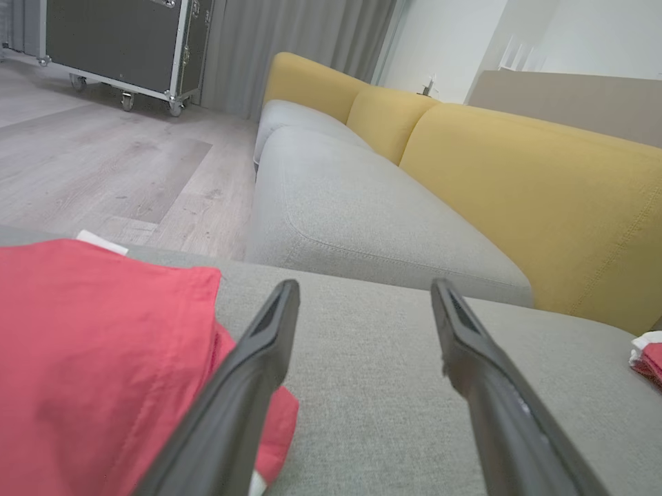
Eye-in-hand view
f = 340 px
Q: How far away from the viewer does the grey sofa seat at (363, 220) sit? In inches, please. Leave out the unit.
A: 23.7
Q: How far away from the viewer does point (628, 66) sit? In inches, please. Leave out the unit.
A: 45.8
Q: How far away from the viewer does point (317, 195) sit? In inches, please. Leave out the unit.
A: 26.1
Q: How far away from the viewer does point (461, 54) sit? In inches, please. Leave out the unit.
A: 71.3
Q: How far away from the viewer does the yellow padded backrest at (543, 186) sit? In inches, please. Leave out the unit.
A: 30.2
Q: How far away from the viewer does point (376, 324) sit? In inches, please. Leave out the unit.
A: 11.2
